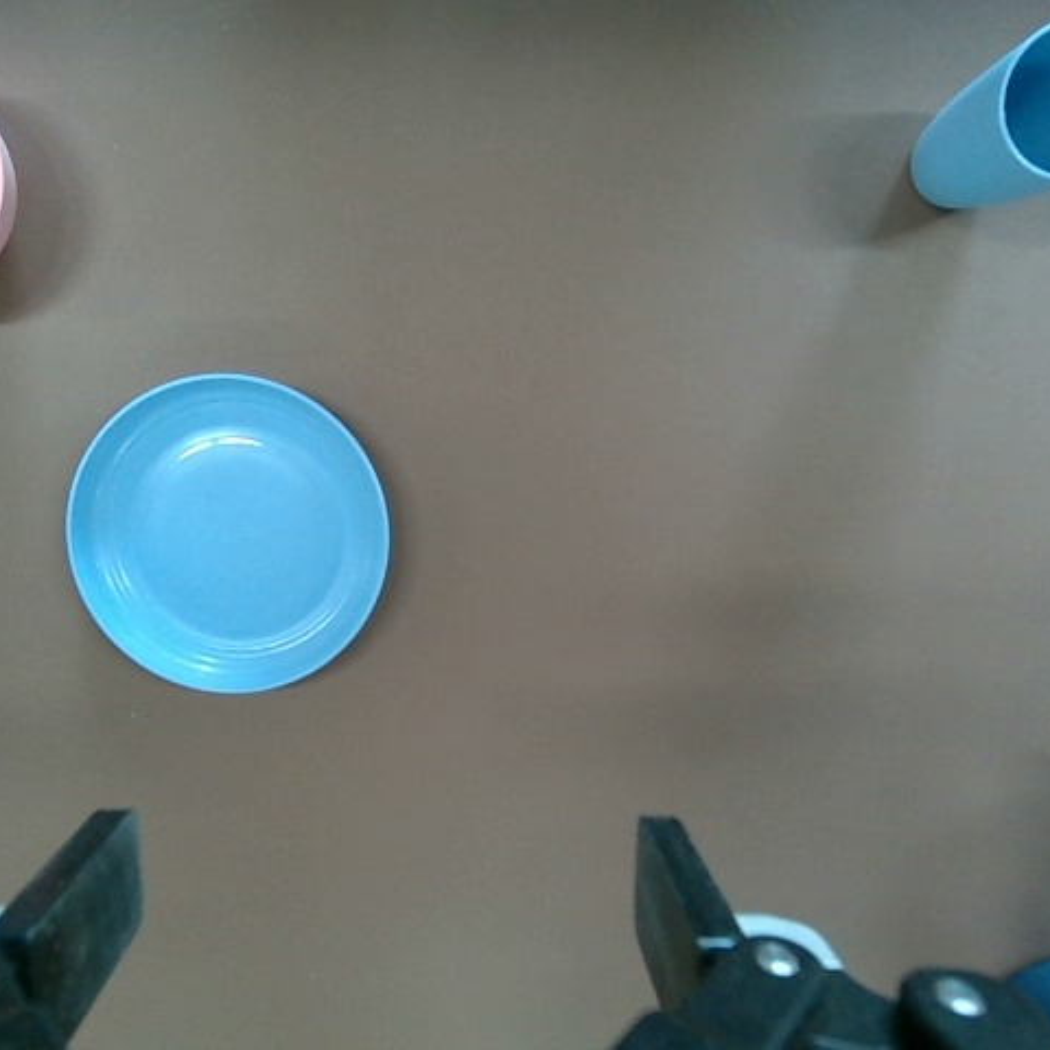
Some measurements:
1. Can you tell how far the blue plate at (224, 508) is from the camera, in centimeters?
53.4 cm
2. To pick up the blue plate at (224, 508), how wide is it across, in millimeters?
198 mm
